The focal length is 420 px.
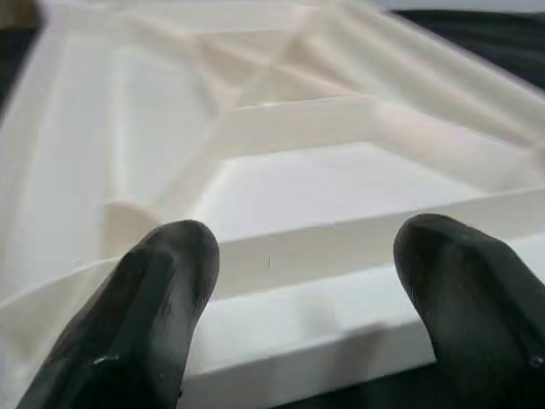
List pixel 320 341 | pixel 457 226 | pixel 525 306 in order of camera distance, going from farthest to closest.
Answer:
pixel 320 341
pixel 457 226
pixel 525 306

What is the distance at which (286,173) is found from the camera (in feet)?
0.81

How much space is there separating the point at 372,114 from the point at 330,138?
3.3 cm

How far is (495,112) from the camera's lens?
263 mm

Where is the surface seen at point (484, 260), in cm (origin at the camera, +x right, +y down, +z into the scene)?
(3.7, 1.0, 7.2)

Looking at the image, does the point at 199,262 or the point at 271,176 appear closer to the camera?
the point at 199,262

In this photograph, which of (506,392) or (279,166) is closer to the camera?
(506,392)

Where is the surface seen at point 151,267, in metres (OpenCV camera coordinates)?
(-0.020, 0.011, 0.071)

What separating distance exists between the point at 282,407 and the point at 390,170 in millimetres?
153

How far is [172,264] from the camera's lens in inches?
2.90

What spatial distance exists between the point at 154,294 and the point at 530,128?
0.827ft

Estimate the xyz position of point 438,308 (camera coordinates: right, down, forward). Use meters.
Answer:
(0.033, 0.021, 0.084)

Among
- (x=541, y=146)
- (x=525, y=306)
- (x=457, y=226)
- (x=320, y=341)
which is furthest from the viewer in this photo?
(x=541, y=146)

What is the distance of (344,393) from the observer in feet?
0.47

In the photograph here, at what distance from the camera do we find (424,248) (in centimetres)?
8.9

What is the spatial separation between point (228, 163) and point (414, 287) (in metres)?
0.17

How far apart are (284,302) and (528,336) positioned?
9.9 centimetres

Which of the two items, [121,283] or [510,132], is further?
[510,132]

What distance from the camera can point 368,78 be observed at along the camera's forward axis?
334 millimetres

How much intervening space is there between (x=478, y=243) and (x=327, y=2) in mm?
440

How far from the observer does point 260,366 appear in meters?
0.13

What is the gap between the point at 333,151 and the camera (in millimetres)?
265

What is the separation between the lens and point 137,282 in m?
0.07
